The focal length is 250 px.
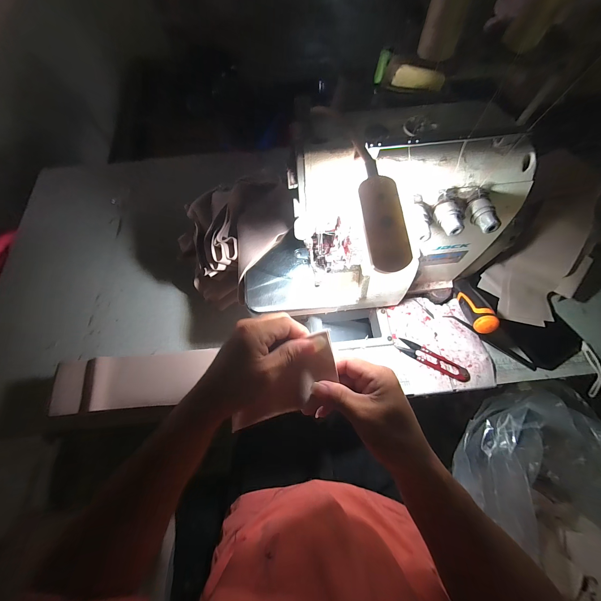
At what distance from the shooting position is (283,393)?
0.235m

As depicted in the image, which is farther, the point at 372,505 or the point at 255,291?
the point at 372,505

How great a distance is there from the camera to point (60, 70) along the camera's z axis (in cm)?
107.1

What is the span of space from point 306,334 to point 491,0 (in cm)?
52.2

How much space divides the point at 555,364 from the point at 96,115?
1990 mm

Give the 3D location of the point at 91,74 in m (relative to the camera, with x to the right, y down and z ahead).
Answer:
(-1.028, -1.111, 1.250)

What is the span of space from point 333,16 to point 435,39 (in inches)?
90.33

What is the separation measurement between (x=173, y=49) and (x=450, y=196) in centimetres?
273.8

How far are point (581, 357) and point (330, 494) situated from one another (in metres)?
0.416

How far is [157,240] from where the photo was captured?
489 millimetres

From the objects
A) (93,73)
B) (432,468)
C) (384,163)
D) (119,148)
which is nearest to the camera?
(432,468)

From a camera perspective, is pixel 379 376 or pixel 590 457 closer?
pixel 379 376

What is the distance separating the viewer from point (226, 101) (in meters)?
1.527

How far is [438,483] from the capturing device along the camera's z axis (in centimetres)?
21.0

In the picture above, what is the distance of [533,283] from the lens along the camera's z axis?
396mm

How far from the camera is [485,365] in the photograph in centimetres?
36.5

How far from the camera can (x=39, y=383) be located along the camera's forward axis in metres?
0.393

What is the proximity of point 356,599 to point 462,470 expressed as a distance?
0.239 meters

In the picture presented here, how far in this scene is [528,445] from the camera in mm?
370

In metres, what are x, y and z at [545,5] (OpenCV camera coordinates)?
(0.332, -0.400, 0.344)

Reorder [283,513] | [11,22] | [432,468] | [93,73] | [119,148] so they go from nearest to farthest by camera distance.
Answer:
[432,468] → [283,513] → [11,22] → [93,73] → [119,148]

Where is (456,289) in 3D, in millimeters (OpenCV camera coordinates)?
(249, -17, 407)

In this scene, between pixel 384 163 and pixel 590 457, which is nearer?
pixel 384 163
